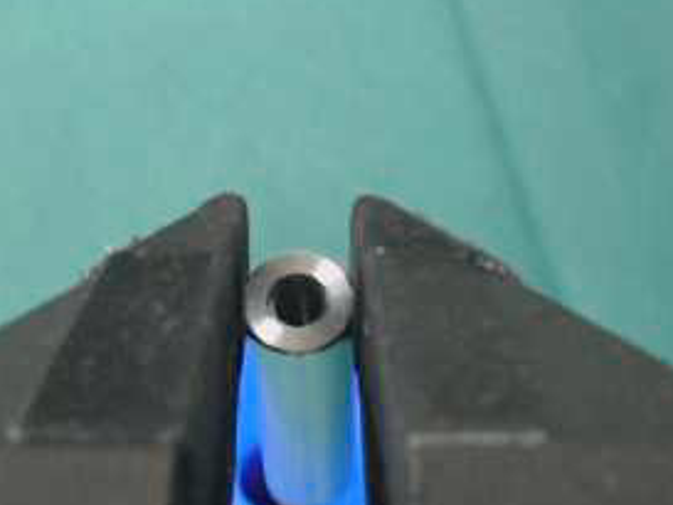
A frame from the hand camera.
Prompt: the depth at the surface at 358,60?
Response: Approximately 0.322 metres.

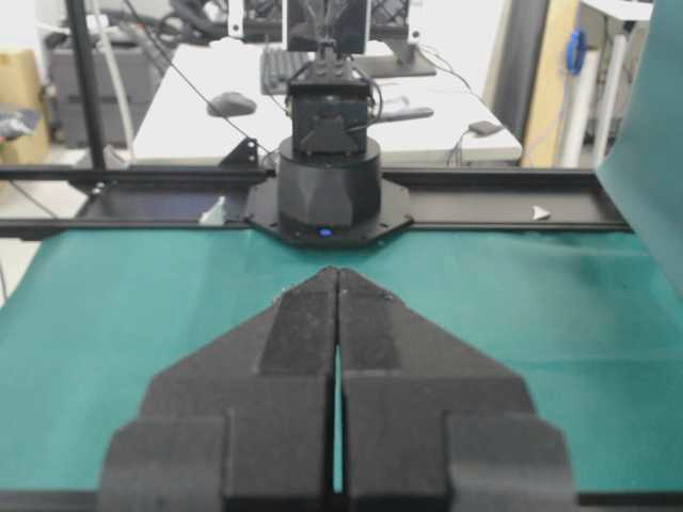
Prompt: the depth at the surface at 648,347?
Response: Approximately 0.642 metres.

